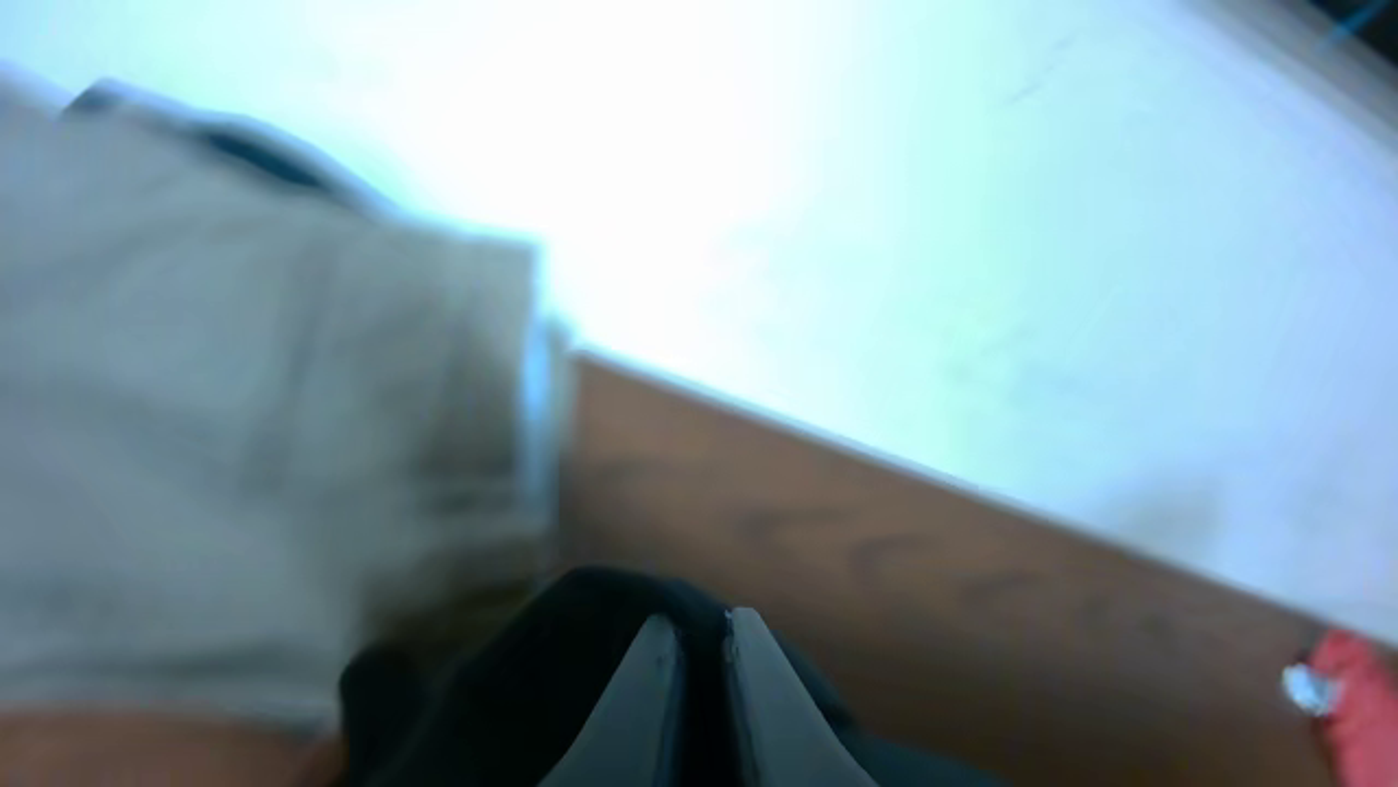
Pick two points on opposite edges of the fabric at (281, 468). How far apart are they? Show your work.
Physical span ≈ 24.7 cm
Opposite edges: (281, 189), (281, 724)
Span in the image = 724 - 189 = 535 px
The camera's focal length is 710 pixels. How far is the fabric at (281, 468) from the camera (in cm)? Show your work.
Distance from the camera = focal length * physical span / span in the image = 710 * 24.7 / 535 = 32.8 cm
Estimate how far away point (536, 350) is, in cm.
39.3
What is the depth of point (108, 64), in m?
0.359
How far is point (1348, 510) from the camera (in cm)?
63.5
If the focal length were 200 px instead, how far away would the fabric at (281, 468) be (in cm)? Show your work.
Distance from the camera = focal length * physical span / span in the image = 200 * 24.7 / 535 = 9.2 cm
